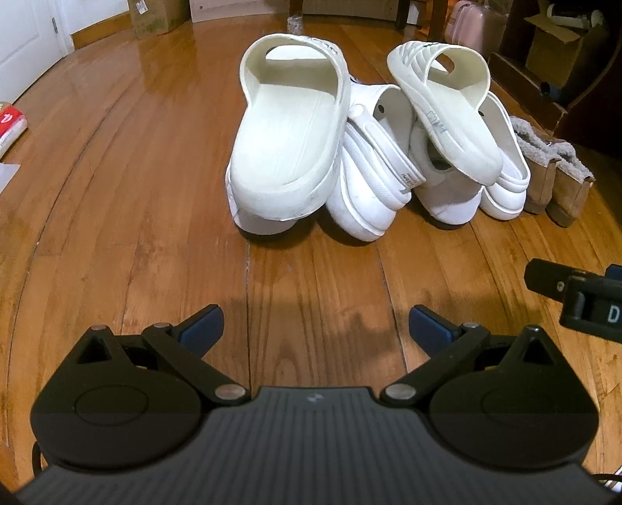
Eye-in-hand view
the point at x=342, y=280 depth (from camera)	27.5 centimetres
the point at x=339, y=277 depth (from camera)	27.6 centimetres
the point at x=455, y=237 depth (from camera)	31.2 centimetres
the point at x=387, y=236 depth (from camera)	30.6 centimetres
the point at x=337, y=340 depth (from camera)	24.2 centimetres
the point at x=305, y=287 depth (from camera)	26.8 centimetres
